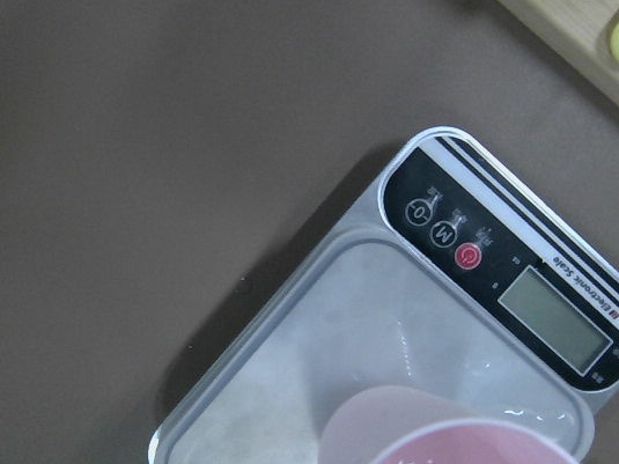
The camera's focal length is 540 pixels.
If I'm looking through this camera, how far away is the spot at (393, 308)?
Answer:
21.9 cm
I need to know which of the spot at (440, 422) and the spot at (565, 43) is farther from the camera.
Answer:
the spot at (565, 43)
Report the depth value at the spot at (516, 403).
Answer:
22.8 cm
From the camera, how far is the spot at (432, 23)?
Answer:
24.7 cm
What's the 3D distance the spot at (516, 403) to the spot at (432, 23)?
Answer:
17.0 cm
